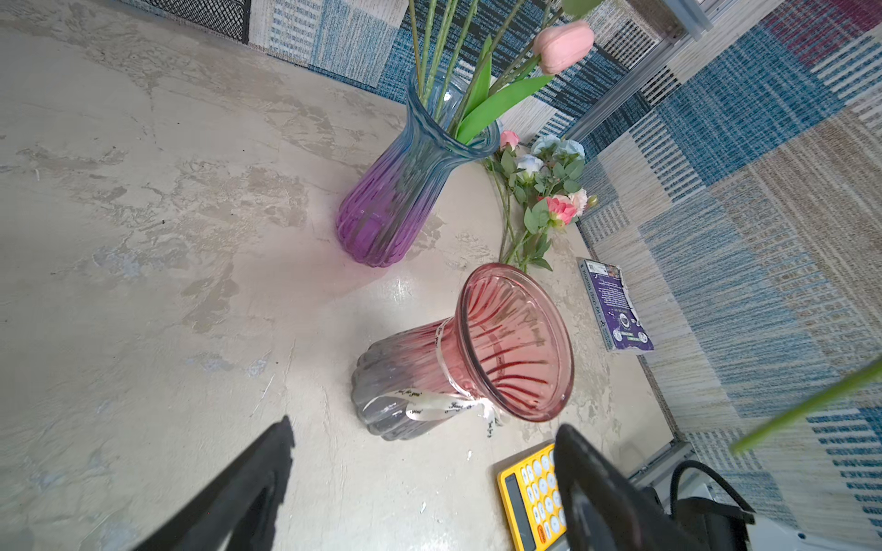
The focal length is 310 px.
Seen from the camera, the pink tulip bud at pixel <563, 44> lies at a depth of 25.0 centimetres.
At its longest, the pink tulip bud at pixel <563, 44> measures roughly 4.4 centimetres.
